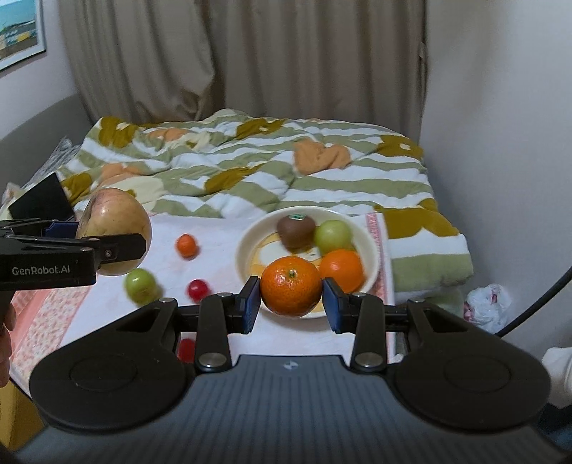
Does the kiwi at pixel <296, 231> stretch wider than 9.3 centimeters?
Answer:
No.
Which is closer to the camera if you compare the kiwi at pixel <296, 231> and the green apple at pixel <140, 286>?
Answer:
The green apple.
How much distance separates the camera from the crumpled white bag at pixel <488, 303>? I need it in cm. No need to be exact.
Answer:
~56 centimeters.
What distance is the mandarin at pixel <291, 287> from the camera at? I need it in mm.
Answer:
~123 millimeters.
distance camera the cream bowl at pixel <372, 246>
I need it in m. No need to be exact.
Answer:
~0.36 meters.
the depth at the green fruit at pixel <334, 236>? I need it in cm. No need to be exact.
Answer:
~36 centimeters.
